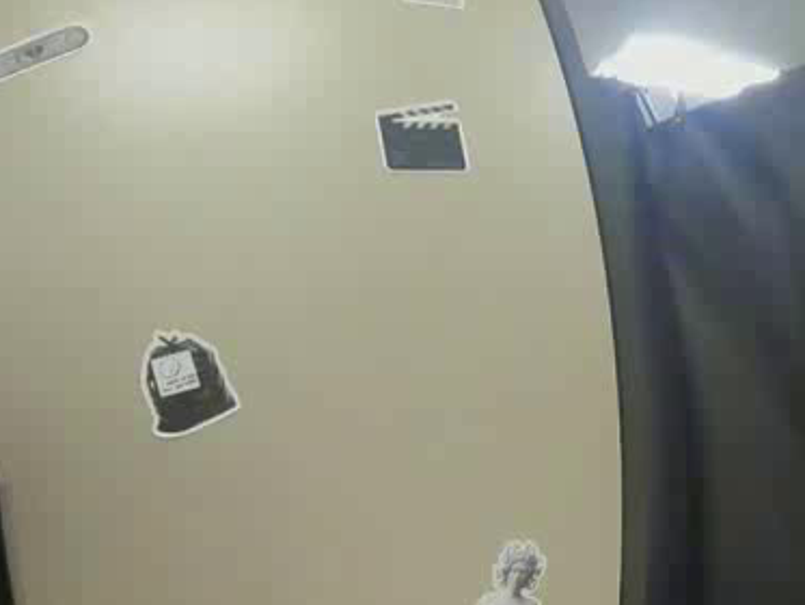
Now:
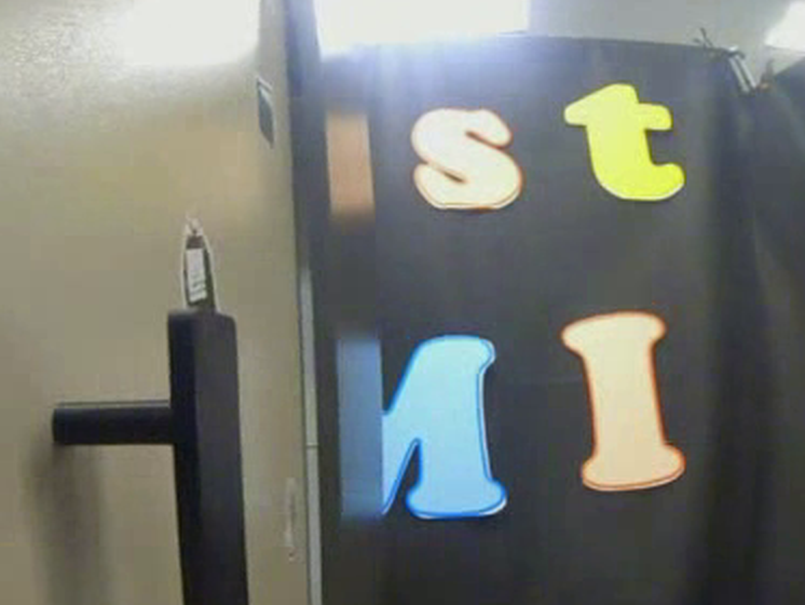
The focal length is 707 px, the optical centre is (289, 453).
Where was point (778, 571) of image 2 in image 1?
[728, 568]
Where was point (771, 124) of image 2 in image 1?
[685, 157]
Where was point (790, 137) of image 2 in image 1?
[707, 170]
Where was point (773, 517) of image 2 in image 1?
[715, 519]
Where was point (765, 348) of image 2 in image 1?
[688, 364]
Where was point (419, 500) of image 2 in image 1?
hidden
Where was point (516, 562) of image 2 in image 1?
hidden
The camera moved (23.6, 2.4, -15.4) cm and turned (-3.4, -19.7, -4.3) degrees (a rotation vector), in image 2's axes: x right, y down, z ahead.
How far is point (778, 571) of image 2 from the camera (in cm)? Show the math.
Same point in image 1: (728, 568)
Lens distortion: too large to triangulate
Depth by eye ≈ 79.6 cm
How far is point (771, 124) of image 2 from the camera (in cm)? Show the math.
Same point in image 1: (685, 157)
Lens distortion: too large to triangulate
Depth by eye ≈ 80.9 cm
